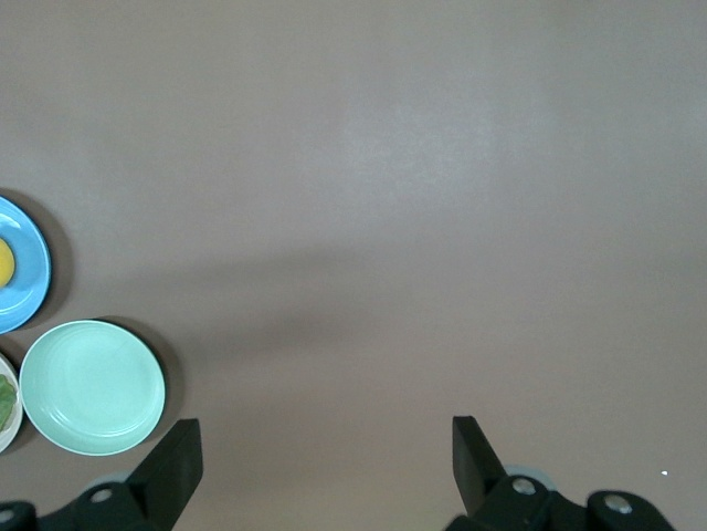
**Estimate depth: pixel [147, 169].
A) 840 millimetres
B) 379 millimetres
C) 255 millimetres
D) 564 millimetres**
D)

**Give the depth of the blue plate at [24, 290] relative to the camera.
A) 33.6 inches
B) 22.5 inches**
B)

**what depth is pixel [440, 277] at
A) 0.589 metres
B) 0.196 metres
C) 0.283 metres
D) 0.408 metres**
A)

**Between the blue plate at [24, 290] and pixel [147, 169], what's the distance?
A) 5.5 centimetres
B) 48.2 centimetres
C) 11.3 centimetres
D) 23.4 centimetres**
D)

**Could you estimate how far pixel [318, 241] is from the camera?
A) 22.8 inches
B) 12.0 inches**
A)

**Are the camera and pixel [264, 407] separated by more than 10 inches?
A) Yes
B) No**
A)

